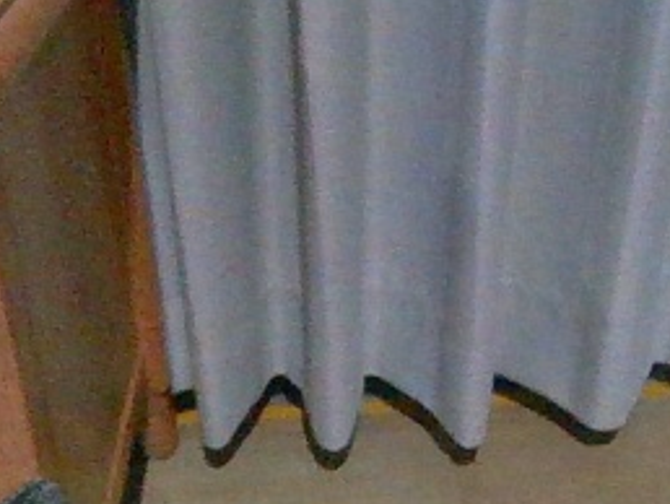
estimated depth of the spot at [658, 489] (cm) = 90.2
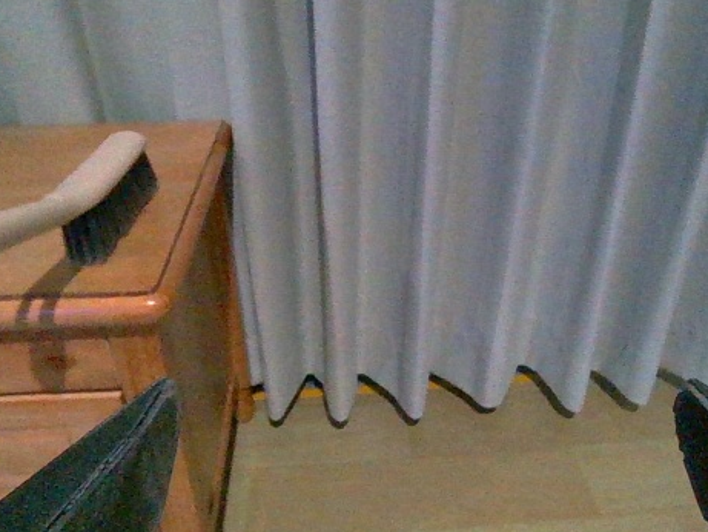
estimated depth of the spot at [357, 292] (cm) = 90.0
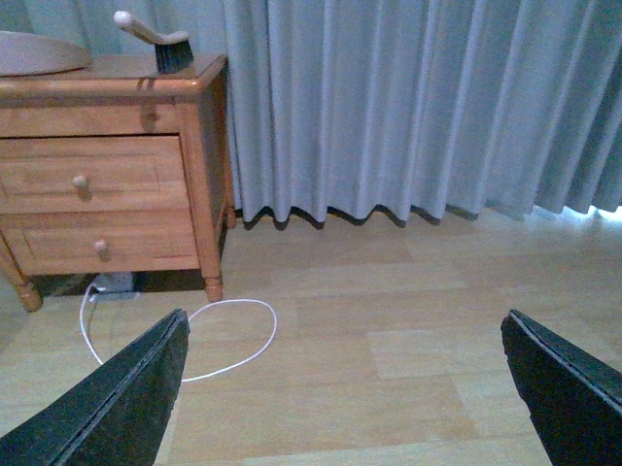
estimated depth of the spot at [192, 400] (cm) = 70.9
